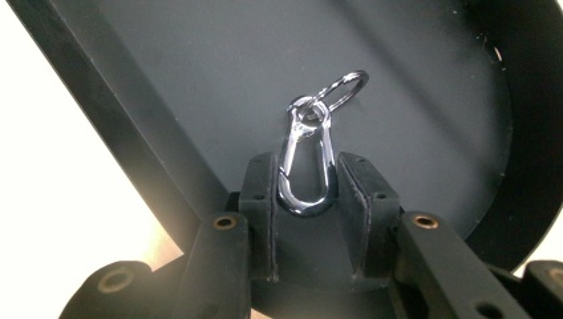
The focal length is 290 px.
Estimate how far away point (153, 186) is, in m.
0.12
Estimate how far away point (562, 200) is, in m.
0.10
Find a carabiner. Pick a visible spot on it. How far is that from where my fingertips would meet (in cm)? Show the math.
Where the fingertips would meet: at (303, 176), depth ≈ 11.2 cm
Carabiner: at (303, 129), depth ≈ 10.7 cm
Ahead = object depth - fingertip depth = 10.7 - 11.2 = -0.5 cm
Right of the fingertips ≈ -0.1 cm
Down from the fingertips ≈ -1.7 cm
Straight-line distance = √(ahead² + right² + down²) = √((-0.5)² + (-0.1)² + (-1.7)²) = 1.8 cm
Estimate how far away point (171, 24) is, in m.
0.13
